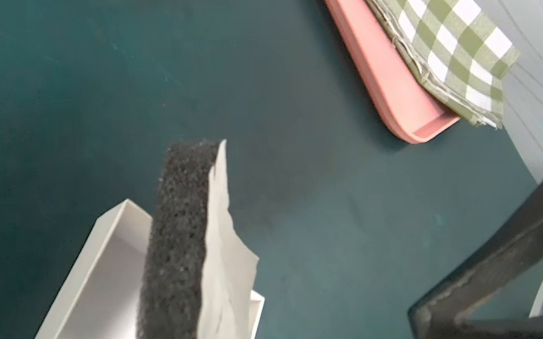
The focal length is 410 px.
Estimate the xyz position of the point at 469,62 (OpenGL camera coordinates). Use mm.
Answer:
(195, 105, -469)

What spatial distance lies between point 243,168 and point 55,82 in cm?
10.8

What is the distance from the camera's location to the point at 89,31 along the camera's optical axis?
0.606ft

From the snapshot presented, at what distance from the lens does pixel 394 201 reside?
324 millimetres

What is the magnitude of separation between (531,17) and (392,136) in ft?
0.977

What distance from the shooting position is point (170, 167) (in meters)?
0.084

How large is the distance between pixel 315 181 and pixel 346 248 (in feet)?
0.140

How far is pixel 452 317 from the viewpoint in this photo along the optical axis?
0.150m

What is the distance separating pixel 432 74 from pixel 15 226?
38.4 cm

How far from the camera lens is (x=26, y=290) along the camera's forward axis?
13.4 cm

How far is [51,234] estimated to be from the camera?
0.478 ft

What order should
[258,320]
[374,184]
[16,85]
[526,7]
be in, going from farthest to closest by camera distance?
[526,7] > [374,184] > [258,320] > [16,85]

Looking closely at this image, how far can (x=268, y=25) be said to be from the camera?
288mm

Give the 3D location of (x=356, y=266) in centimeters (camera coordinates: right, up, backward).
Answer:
(4.8, -5.6, -26.9)

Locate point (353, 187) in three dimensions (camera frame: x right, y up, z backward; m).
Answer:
(0.052, -0.011, -0.294)

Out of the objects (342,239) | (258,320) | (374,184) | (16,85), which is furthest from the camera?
(374,184)

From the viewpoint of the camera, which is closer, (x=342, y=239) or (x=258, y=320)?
(x=258, y=320)

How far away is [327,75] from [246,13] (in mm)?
79

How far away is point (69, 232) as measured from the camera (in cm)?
15.1

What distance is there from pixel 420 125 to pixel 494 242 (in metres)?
0.248

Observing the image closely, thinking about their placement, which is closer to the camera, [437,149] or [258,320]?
[258,320]

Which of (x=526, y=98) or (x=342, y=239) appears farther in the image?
(x=526, y=98)

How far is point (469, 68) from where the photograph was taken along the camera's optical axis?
465mm
